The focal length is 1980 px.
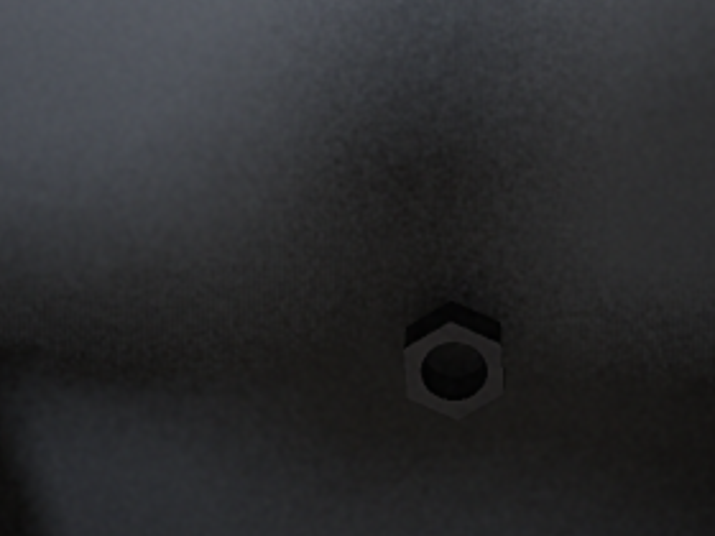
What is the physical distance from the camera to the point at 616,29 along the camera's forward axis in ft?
0.61

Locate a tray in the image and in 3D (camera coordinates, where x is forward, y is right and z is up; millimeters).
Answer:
(197, 215), at (197, -16, 5)

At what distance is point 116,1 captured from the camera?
18.8 cm

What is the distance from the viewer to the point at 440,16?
186 mm

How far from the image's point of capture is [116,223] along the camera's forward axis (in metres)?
0.20

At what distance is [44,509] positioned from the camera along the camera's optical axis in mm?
213
